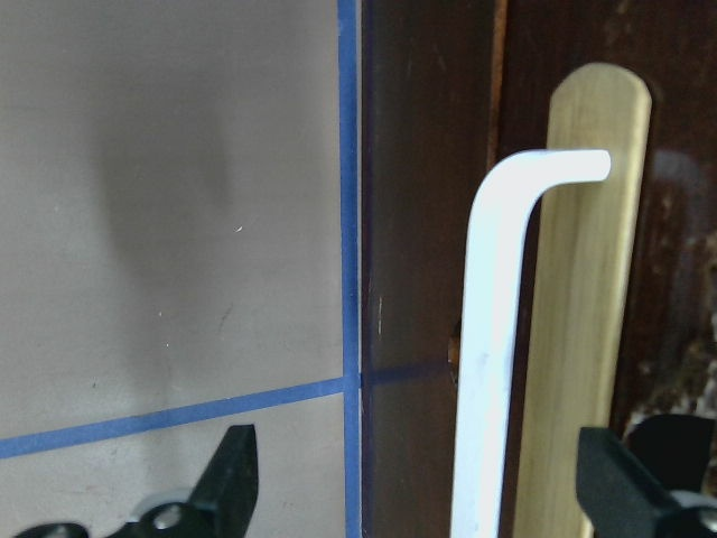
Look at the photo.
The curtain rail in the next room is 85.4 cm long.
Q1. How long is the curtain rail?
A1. The curtain rail is 85.4 cm long.

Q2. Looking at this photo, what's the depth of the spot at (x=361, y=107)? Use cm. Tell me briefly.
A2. About 27 cm.

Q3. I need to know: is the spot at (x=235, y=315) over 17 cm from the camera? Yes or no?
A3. Yes

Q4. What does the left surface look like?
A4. It is a plain greyish surface marked with blue lines.

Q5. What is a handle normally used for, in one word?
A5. Gripping

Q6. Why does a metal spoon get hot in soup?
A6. Metal conducts heat well, so heat from the soup travels along the spoon.

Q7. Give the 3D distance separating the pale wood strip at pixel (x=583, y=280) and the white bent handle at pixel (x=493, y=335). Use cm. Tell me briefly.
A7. roughly 3 cm

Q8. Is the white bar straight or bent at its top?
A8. Bent at the top

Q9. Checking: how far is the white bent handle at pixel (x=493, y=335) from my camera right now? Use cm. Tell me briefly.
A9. 13 cm.

